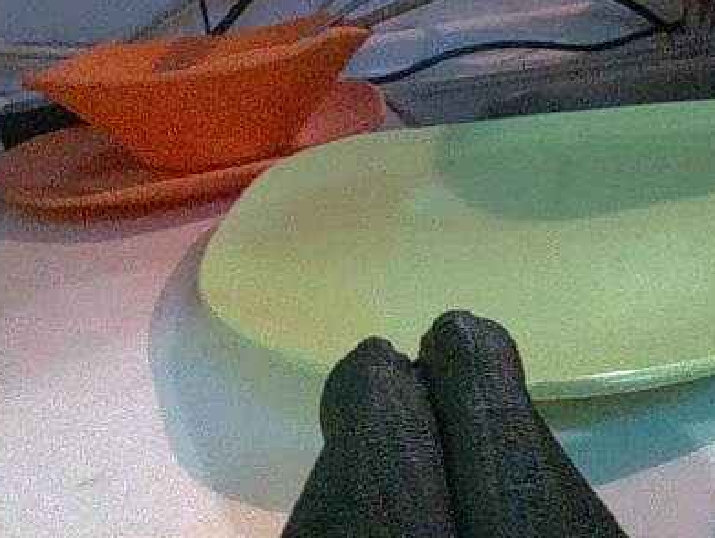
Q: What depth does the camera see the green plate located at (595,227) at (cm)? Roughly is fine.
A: About 25 cm.
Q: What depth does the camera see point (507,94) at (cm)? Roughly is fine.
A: About 51 cm.
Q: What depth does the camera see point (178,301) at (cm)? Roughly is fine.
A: About 26 cm.
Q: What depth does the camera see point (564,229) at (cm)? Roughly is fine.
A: About 25 cm.
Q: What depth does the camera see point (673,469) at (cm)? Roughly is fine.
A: About 16 cm.
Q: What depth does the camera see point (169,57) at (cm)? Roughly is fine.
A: About 46 cm.
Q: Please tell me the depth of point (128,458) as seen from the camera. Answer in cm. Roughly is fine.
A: About 19 cm.
